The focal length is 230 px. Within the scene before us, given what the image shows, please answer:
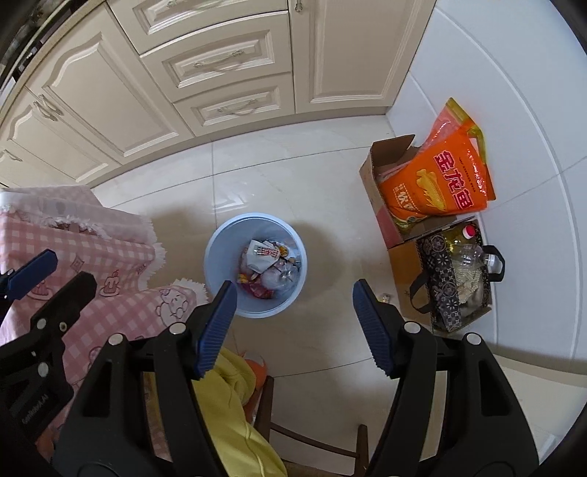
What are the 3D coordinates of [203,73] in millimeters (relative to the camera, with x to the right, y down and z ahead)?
(-269, -447, 516)

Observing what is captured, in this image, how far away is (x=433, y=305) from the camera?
0.470 meters

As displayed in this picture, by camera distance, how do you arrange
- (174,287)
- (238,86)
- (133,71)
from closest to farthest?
(174,287)
(133,71)
(238,86)

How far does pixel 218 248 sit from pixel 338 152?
0.591 m

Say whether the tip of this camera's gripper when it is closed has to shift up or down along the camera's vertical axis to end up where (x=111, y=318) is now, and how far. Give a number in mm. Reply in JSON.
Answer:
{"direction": "down", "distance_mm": 76}

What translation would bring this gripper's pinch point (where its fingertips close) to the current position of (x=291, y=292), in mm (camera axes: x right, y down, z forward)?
(-12, 154, 506)

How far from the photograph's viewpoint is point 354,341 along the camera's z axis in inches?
28.07

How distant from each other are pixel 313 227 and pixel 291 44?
1.996 feet

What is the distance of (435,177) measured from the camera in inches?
20.77

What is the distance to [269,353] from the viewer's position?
71.3 cm

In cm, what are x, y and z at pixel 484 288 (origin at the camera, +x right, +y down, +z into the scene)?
(54.1, 18.0, 45.8)

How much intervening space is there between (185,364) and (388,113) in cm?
106.9

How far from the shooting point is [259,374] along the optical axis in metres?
0.612

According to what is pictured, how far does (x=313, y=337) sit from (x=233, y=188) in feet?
2.058

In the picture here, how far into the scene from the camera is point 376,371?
680 mm

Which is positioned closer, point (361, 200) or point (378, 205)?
point (378, 205)

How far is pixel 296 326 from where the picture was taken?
0.734 meters

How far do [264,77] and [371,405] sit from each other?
123.8 centimetres

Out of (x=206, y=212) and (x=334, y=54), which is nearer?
(x=334, y=54)

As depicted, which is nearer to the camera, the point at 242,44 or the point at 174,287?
the point at 174,287

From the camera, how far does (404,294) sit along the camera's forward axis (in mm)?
653

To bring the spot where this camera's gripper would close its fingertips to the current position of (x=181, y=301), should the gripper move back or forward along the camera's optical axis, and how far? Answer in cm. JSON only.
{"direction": "forward", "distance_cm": 20.2}

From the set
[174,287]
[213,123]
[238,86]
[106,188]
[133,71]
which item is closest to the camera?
[174,287]

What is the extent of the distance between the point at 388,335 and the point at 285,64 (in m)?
0.715

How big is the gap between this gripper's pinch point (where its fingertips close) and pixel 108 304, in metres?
0.249

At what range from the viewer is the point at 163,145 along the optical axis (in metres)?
0.789

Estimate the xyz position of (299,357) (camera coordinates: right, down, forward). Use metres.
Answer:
(0.015, 0.467, 0.708)
